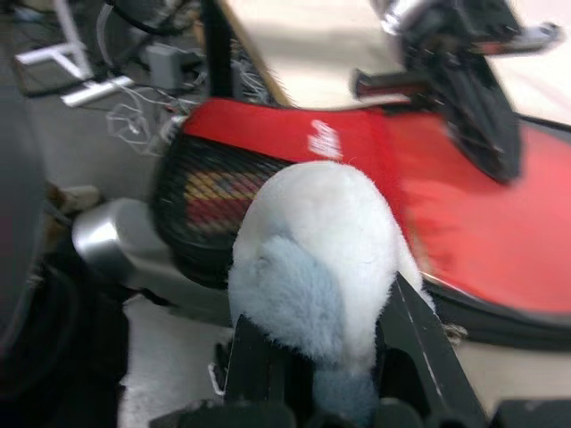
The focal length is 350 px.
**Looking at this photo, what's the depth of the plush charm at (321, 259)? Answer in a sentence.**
The picture puts the plush charm at (321, 259) at a depth of 64 mm.

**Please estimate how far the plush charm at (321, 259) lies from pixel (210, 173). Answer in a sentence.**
The plush charm at (321, 259) and pixel (210, 173) sit about 126 mm from each other.

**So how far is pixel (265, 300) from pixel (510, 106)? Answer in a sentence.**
From pixel (265, 300) to pixel (510, 106) it is 188 mm.

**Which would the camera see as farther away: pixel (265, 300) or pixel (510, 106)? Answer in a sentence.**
Measured from the camera, the farther of pixel (265, 300) and pixel (510, 106) is pixel (510, 106).

